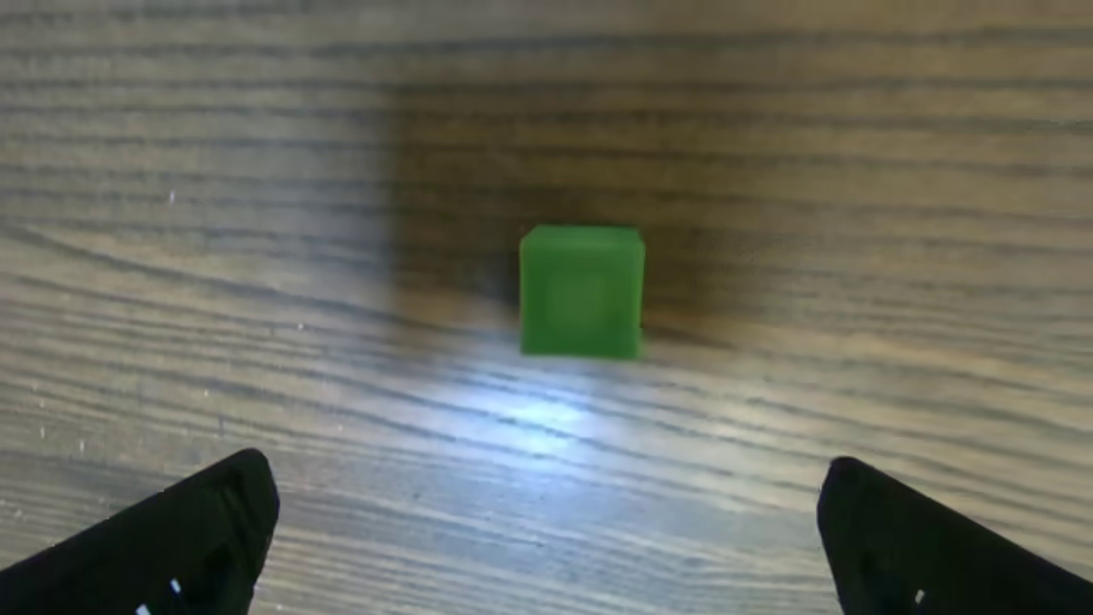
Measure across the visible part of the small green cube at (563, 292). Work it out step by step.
Physical size ~ 2.6 cm
Edges: (520, 292), (641, 292)
Size in pixels = 641 - 520 = 121 px
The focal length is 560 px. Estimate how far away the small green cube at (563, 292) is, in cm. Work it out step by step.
Depth = focal length * physical size / size in pixels = 560 * 2.6 / 121 = 12.0 cm
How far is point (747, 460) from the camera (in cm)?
15.3
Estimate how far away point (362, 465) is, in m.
0.165
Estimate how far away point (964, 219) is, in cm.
13.4
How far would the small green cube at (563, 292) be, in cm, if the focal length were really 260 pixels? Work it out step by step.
Depth = focal length * physical size / size in pixels = 260 * 2.6 / 121 = 5.6 cm
